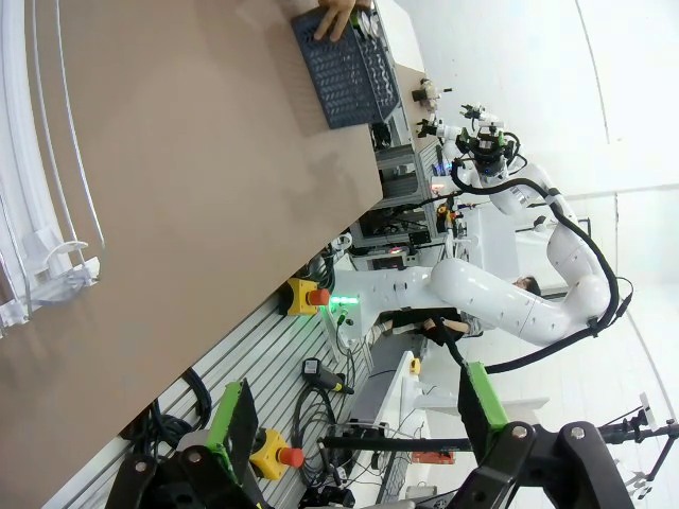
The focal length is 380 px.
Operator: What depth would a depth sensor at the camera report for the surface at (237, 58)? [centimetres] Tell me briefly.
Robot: Around 54.2 centimetres.
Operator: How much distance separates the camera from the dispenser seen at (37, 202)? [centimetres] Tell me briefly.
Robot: Approximately 26.0 centimetres.
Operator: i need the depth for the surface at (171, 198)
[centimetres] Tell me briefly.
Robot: I'd estimate 42.3 centimetres.
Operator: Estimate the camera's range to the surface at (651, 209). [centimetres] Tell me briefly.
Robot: 340.5 centimetres.
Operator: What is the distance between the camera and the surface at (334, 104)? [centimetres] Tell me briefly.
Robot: Roughly 78.8 centimetres from the viewpoint.
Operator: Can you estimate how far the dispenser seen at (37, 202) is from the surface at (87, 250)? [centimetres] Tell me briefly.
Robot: I'd say 7.4 centimetres.
